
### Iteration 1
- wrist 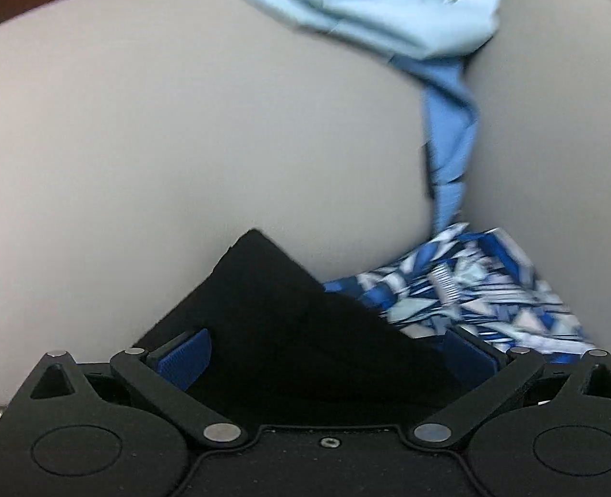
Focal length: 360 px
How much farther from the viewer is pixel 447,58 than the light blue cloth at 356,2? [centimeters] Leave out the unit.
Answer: 3.9
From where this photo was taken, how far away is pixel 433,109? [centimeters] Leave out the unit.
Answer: 23.9
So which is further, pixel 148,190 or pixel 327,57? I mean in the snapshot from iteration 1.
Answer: pixel 327,57

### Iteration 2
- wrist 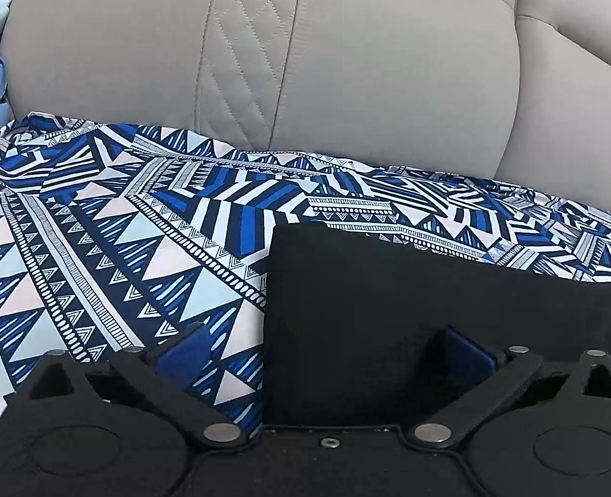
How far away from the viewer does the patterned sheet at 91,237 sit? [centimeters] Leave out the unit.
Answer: 19.1
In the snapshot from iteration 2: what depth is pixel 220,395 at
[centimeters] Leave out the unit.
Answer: 13.0
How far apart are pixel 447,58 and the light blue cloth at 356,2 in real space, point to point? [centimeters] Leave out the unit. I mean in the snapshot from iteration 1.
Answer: 9.1
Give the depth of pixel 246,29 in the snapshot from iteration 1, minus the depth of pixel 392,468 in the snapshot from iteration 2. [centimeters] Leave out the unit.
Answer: 15.3
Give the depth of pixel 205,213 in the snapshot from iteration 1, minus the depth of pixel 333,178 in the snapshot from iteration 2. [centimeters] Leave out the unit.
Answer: -11.9
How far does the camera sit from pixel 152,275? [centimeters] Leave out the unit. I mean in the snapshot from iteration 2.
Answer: 17.8
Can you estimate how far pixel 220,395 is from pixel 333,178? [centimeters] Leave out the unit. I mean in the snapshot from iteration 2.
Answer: 22.0
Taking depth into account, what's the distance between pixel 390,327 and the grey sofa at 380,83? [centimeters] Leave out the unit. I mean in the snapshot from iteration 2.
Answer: 26.9
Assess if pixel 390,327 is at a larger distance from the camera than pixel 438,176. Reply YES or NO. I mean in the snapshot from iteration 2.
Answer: NO
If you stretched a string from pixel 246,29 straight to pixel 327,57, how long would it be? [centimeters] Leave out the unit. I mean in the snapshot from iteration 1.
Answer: 5.9
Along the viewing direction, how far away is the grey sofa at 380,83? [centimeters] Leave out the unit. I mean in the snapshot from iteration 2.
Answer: 32.7
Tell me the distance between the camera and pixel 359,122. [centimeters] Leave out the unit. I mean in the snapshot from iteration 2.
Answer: 34.4
